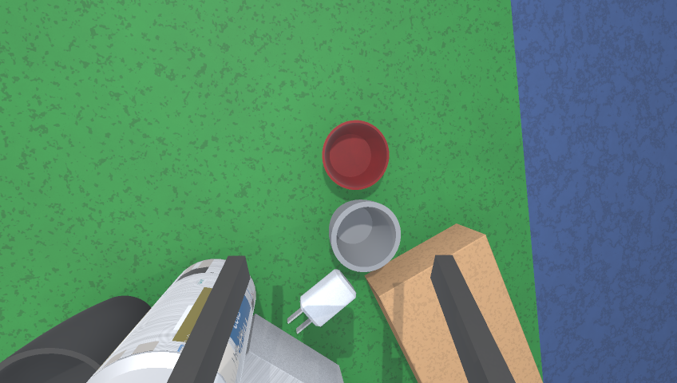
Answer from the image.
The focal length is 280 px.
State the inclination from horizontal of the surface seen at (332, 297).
Approx. 0 degrees.
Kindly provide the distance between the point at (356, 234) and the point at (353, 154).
Approx. 0.072 meters.
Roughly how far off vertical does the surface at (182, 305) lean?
Approx. 0 degrees.
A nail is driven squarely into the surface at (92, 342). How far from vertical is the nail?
Approx. 89 degrees.
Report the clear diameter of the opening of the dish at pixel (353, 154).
Approx. 0.051 meters.
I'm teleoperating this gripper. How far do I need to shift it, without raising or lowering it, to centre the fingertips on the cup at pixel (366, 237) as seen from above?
Approx. 0.036 meters.
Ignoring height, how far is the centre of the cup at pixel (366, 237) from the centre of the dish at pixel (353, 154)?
Approx. 0.061 meters.
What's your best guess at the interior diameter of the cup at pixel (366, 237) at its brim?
Approx. 0.047 meters.
